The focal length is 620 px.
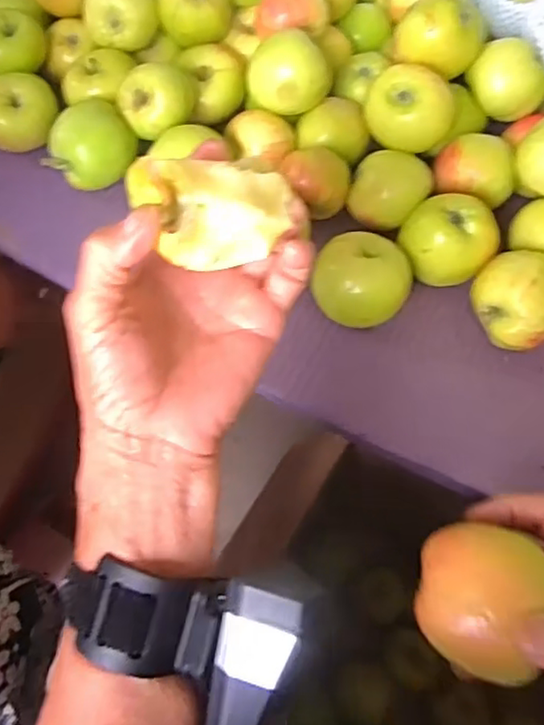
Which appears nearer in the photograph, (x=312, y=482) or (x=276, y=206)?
(x=276, y=206)

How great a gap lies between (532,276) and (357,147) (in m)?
0.16

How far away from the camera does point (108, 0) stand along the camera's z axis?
1.497 feet

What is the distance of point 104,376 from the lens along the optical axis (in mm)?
244

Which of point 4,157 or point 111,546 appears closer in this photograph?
point 111,546

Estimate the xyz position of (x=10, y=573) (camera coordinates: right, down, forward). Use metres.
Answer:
(-0.158, 0.124, 0.380)

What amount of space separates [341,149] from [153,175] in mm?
290

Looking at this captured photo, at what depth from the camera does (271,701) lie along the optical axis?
0.25 m

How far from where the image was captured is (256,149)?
18.59 inches

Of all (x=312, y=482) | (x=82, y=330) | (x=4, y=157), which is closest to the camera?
(x=82, y=330)

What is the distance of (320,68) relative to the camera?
0.44 m

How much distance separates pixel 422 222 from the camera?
434mm

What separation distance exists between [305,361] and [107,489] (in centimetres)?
21.6

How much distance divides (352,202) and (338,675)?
0.50m

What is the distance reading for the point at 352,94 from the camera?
1.607 ft

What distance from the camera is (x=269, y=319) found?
27.9 centimetres

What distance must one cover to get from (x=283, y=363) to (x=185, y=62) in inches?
10.54

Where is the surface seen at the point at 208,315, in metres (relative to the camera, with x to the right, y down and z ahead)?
(-0.029, -0.022, 0.280)

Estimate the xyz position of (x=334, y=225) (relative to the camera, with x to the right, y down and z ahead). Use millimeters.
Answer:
(50, -111, 490)

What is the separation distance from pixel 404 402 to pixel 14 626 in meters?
0.28

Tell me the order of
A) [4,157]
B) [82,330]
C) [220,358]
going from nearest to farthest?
[82,330], [220,358], [4,157]

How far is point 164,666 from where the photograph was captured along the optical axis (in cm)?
25.1

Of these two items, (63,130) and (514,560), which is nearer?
(514,560)
